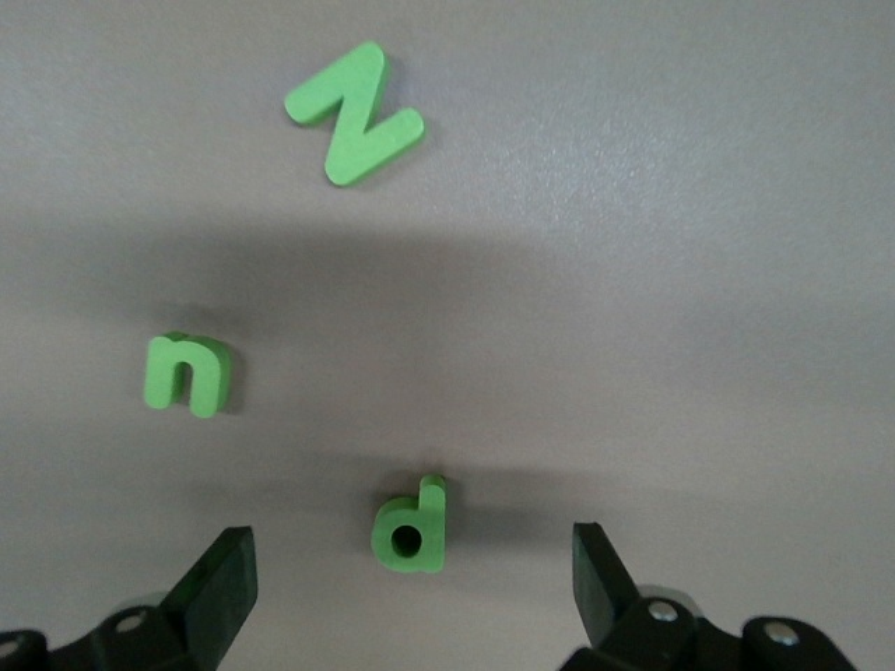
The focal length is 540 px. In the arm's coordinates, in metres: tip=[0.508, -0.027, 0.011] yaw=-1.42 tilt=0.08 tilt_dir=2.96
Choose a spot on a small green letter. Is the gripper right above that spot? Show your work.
Small green letter: at (175, 350)
Going straight down, the gripper lands at: (417, 519)
Offset right in the picture ≈ -0.072 m
Offset up in the picture ≈ 0.056 m
Picture right, in the arm's axes = (cos(yaw), sin(yaw)) = (cos(-1.42), sin(-1.42)) = (0.150, -0.989)
Picture up, in the arm's axes = (-sin(yaw), cos(yaw)) = (0.989, 0.150)
Move = offset right * picture right + offset up * picture up = -0.072 * (0.150, -0.989) + 0.056 * (0.989, 0.150) = (0.045, 0.080) m
New position = tip + move = (0.508, -0.027) + (0.045, 0.080) = (0.553, 0.053) m
Distance to move = sqrt(0.045^2 + 0.080^2) = 0.092 m
Lined up (within 0.02 m)? 0.092 >= 0.02, so no
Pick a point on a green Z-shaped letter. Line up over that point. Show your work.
Green Z-shaped letter: at (350, 87)
Going straight down, the gripper lands at: (417, 519)
Offset right in the picture ≈ -0.015 m
Offset up in the picture ≈ 0.130 m
Picture right, in the arm's axes = (cos(yaw), sin(yaw)) = (cos(-1.42), sin(-1.42)) = (0.150, -0.989)
Picture up, in the arm's axes = (-sin(yaw), cos(yaw)) = (0.989, 0.150)
Move = offset right * picture right + offset up * picture up = -0.015 * (0.150, -0.989) + 0.130 * (0.989, 0.150) = (0.126, 0.034) m
New position = tip + move = (0.508, -0.027) + (0.126, 0.034) = (0.634, 0.007) m
Distance to move = sqrt(0.126^2 + 0.034^2) = 0.131 m
Lined up before the move (within 0.02 m)? 0.131 >= 0.02, so no
